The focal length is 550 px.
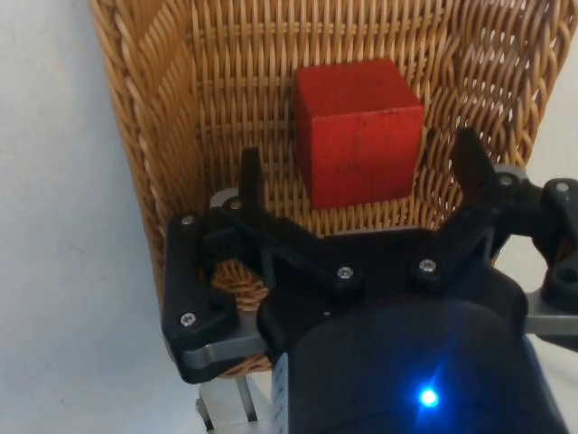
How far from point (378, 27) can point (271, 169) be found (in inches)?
3.63

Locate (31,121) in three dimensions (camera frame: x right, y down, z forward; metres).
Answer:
(-0.133, -0.054, 0.283)

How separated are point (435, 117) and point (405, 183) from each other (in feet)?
0.197

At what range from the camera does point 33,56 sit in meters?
0.262

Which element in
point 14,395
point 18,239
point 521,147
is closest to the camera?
point 521,147

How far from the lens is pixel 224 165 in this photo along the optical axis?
0.300 m

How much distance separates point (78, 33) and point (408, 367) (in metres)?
0.227

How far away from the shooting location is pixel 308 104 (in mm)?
240

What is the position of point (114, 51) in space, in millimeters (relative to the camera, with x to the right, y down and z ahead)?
(-64, -64, 201)

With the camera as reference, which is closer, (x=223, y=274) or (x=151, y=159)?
(x=151, y=159)

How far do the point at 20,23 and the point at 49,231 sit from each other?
0.124 meters

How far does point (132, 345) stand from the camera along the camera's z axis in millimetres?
404

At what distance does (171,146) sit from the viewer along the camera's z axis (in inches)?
9.81

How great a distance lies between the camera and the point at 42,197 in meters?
0.313

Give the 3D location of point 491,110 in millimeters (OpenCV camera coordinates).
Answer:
(97, -56, 267)

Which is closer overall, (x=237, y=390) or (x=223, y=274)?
(x=223, y=274)

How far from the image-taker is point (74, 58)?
0.870 feet

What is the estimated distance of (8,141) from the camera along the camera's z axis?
0.945 ft

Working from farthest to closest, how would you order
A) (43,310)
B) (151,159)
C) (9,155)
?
(43,310)
(9,155)
(151,159)

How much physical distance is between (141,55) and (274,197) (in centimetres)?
12.8

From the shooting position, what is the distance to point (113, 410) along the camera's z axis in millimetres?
451

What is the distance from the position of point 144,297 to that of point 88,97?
14.9cm

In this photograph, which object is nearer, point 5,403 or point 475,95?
point 475,95
